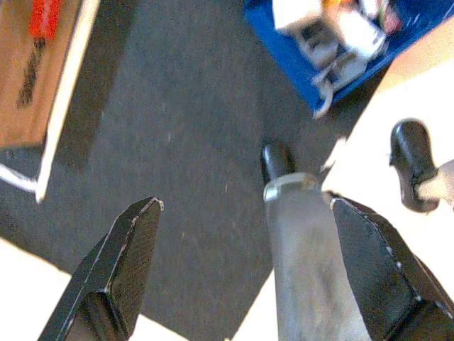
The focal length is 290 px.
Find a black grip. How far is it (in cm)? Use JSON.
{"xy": [412, 161], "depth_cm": 55.4}
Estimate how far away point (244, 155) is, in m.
0.655
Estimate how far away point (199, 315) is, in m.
0.768
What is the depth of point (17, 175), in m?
0.762
